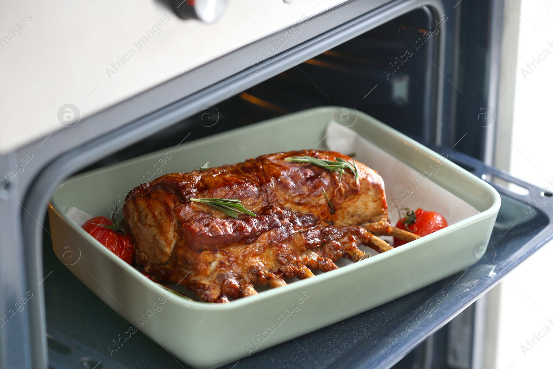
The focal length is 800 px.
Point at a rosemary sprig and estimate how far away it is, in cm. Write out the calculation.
Location: (328, 165)
Edges: (286, 157), (358, 170)
Apparent size = sqrt((358 - 286)**2 + (170 - 157)**2) = 73 px
Actual size ~ 6.6 cm
Distance = focal length * actual size / apparent size = 800 * 6.6 / 73 = 72.3 cm
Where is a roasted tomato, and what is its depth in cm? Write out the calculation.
Location: (420, 223)
Edges: (396, 227), (444, 218)
Apparent size = sqrt((444 - 396)**2 + (227 - 218)**2) = 49 px
Actual size ~ 4.5 cm
Distance = focal length * actual size / apparent size = 800 * 4.5 / 49 = 73.5 cm
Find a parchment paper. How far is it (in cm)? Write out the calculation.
Location: (400, 178)
Edges: (327, 130), (466, 218)
Apparent size = sqrt((466 - 327)**2 + (218 - 130)**2) = 165 px
Actual size ~ 16.1 cm
Distance = focal length * actual size / apparent size = 800 * 16.1 / 165 = 78.1 cm
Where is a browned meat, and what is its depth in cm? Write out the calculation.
Location: (260, 236)
Edges: (136, 238), (386, 207)
Apparent size = sqrt((386 - 136)**2 + (238 - 207)**2) = 252 px
Actual size ~ 21.0 cm
Distance = focal length * actual size / apparent size = 800 * 21.0 / 252 = 66.7 cm
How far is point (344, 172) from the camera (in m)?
0.713
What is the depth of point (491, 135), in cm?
83.0
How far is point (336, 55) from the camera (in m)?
0.871
